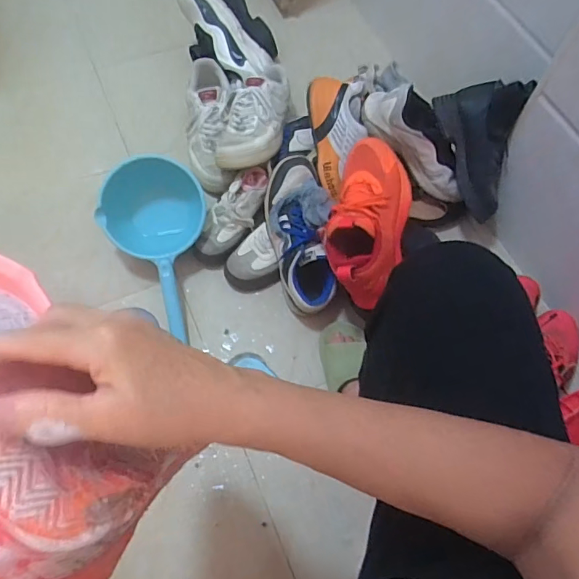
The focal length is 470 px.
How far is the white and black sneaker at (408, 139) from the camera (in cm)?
89.5
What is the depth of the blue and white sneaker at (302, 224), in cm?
82.3
